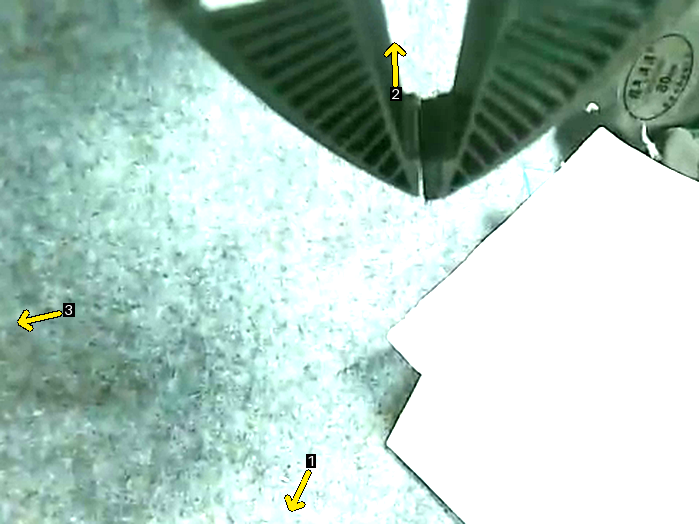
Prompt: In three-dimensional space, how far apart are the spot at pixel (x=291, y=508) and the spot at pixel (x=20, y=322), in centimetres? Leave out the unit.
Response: 12.1

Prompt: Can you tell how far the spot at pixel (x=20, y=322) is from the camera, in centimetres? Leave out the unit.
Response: 24.0

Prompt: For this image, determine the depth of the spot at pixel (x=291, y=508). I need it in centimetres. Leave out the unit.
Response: 24.7

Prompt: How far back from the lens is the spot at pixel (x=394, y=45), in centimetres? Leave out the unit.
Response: 25.7

